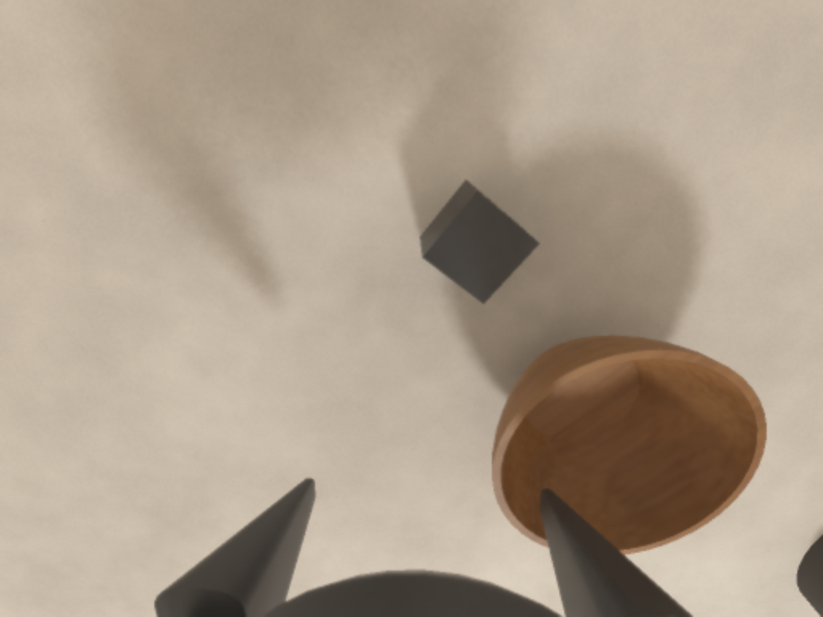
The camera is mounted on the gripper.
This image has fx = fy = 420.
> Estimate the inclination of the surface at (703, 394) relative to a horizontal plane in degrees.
67
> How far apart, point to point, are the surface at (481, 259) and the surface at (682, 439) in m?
0.105
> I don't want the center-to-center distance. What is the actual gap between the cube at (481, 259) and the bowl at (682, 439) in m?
0.027
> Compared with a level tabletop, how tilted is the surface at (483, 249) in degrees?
0
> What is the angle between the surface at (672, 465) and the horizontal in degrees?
66
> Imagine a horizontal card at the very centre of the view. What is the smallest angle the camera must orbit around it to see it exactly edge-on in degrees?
66
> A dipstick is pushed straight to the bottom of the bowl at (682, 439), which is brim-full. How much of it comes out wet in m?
0.038
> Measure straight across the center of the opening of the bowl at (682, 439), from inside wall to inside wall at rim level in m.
0.078
